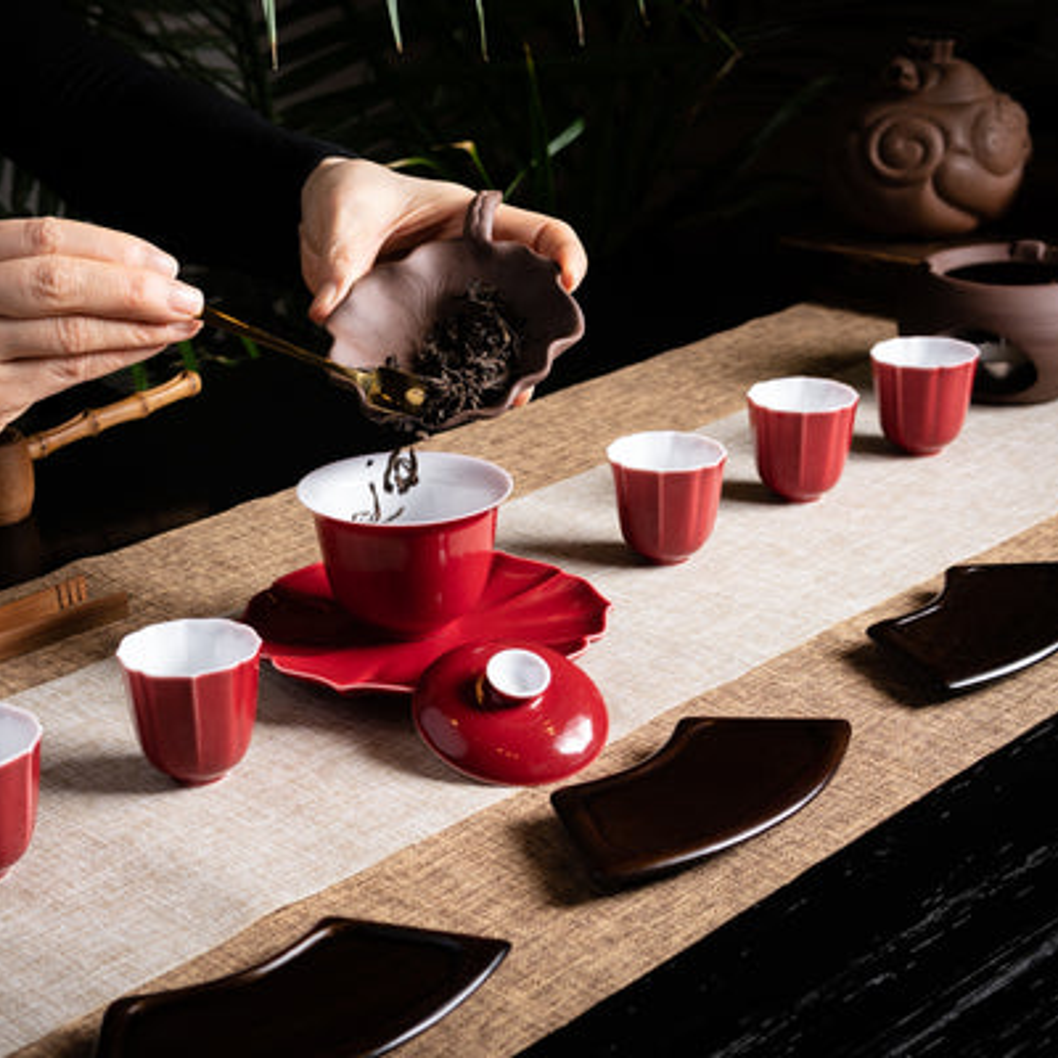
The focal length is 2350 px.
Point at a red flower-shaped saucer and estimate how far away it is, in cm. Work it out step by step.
Pixel: (406, 662)
Opposite edges: (263, 641), (609, 607)
Size in the image = √((609 − 263)² + (641 − 607)²) = 348 px
Physical size ≈ 15.0 cm
Distance from the camera = focal length × physical size / size in the image = 2350 × 15.0 / 348 = 101.3 cm
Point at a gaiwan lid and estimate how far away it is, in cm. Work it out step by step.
Pixel: (511, 712)
Opposite edges: (413, 696), (607, 731)
Size in the image = √((607 − 413)² + (731 − 696)²) = 197 px
Physical size ≈ 7.7 cm
Distance from the camera = focal length × physical size / size in the image = 2350 × 7.7 / 197 = 91.9 cm
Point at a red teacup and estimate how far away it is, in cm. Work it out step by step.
Pixel: (406, 535)
Opposite edges: (316, 527), (493, 540)
Size in the image = √((493 − 316)² + (540 − 527)²) = 177 px
Physical size ≈ 7.5 cm
Distance from the camera = focal length × physical size / size in the image = 2350 × 7.5 / 177 = 99.6 cm
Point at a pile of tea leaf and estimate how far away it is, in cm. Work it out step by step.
Pixel: (466, 355)
Opposite edges: (437, 427), (495, 289)
Size in the image = √((495 − 437)² + (427 − 289)²) = 150 px
Physical size ≈ 6.9 cm
Distance from the camera = focal length × physical size / size in the image = 2350 × 6.9 / 150 = 108.1 cm
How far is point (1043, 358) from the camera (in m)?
1.24
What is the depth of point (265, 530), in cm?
114.7
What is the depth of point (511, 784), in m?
0.91
